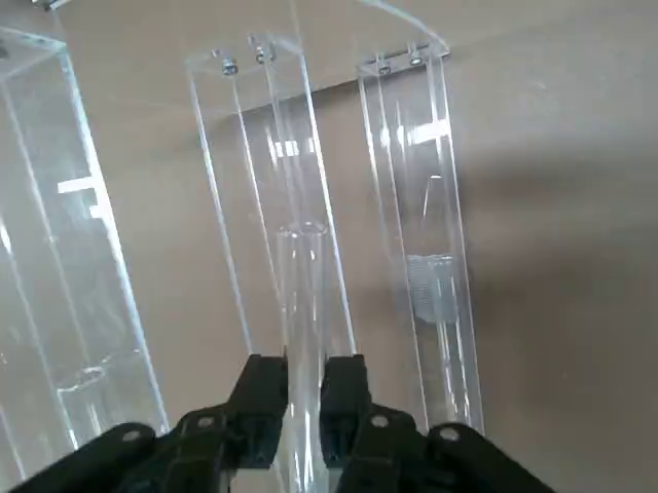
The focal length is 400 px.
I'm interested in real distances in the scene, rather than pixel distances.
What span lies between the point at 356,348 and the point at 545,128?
0.643ft

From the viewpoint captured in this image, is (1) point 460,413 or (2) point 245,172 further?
(2) point 245,172

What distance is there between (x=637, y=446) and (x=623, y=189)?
158 millimetres

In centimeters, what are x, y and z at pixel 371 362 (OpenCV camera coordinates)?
(3.0, 8.5, 30.4)

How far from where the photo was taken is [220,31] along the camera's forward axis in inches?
11.53

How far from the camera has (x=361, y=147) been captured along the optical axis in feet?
0.88

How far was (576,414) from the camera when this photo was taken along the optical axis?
0.827 feet

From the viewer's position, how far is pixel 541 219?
0.772 ft

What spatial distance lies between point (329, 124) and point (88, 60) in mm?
243

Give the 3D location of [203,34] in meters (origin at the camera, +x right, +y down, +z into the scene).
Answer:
(-0.098, -0.164, 0.299)

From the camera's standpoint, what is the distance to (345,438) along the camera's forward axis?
11.1 centimetres

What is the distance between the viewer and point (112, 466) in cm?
8.5

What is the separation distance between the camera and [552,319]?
0.24m

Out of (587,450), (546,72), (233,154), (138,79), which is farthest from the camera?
(138,79)

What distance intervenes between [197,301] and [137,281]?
0.251ft

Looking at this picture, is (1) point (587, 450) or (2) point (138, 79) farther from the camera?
(2) point (138, 79)

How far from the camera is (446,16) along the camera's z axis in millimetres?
231
